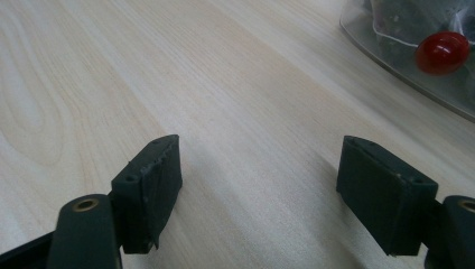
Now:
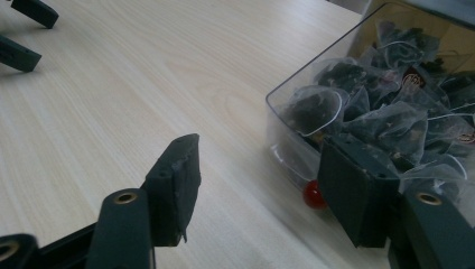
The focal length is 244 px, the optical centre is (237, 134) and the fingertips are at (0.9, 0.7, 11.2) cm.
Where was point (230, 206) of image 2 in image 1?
[301, 89]
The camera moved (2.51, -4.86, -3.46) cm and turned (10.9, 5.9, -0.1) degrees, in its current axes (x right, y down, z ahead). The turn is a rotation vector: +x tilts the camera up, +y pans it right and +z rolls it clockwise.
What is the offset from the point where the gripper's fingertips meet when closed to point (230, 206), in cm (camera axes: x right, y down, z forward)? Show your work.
In image 1: (301, 89)
Lens distortion: small
With the camera's turn undone = (301, 89) rotated by (-10.9, -5.9, 0.1) degrees = (274, 136)
Parallax in y = 136 − 206 = -70 px
Pixels from centre = 136 − 134 = 2 px
Depth = (focal length × move down − pixels from centre × move ahead) ÷ parallax = (244 × (-4.86) − 2 × (-3.46)) ÷ (-70) = (-1185.84 − (-6.92)) ÷ (-70) = -1178.92 ÷ (-70) = 16.8 cm
Right of the camera = (x − centre x) × depth ÷ focal length = (230 − 237) × 16.8 ÷ 244 = -0.5 cm
Down from the camera = (y − centre y) × depth ÷ focal length = (206 − 134) × 16.8 ÷ 244 = 5.0 cm
From the fingertips = (right, down, depth) − fingertips = (-0.5, 5.0, 16.8) − (0.9, 0.7, 11.2) = (-1.4, 4.3, 5.6) cm
Would the fingertips close on that exact spot? no
